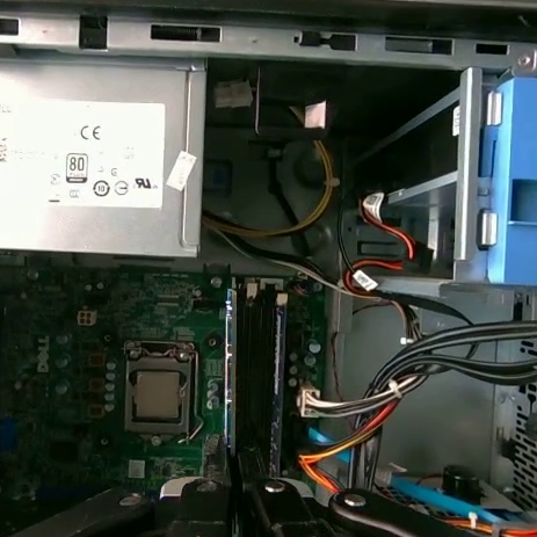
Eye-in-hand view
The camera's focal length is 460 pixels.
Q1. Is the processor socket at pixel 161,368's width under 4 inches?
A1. yes

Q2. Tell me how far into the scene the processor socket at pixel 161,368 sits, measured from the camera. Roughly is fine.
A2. 0.33 metres

